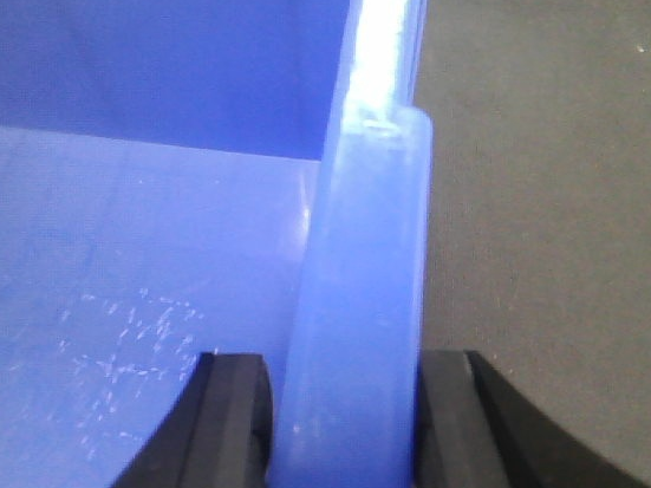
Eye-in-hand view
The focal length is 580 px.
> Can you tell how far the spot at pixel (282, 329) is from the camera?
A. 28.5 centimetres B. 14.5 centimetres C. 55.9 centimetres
A. 28.5 centimetres
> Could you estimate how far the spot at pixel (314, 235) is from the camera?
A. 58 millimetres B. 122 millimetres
B. 122 millimetres
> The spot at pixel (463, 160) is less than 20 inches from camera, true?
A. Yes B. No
B. No
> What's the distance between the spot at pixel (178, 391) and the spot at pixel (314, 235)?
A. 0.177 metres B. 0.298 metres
A. 0.177 metres
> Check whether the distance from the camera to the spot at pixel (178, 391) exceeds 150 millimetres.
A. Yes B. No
A. Yes
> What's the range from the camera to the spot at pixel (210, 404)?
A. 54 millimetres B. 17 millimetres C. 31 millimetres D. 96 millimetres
D. 96 millimetres
